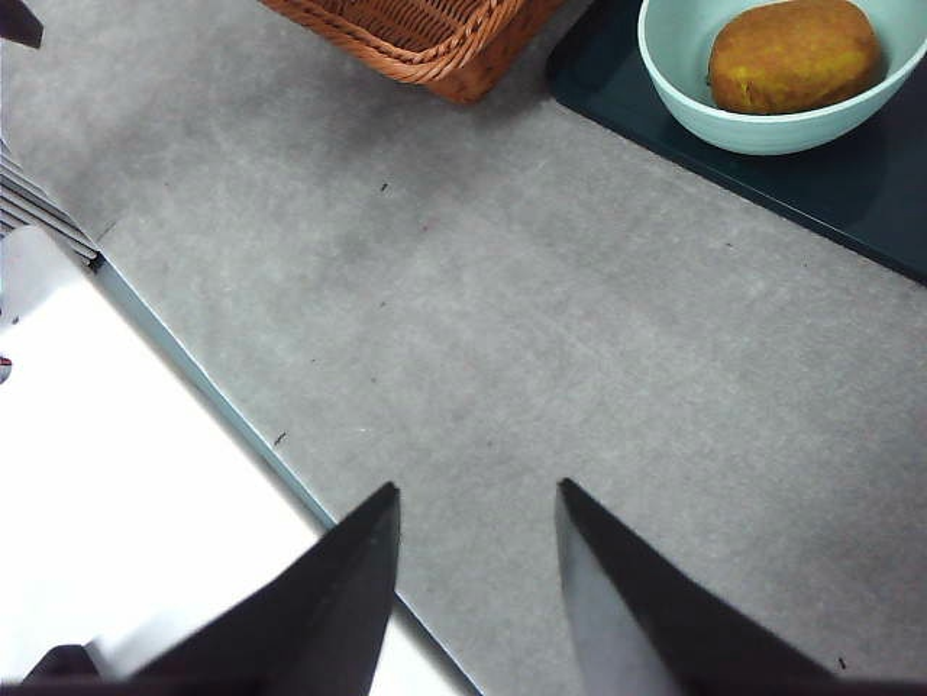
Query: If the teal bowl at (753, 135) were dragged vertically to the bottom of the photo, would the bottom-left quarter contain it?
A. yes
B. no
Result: B
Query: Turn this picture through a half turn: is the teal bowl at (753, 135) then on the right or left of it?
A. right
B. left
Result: B
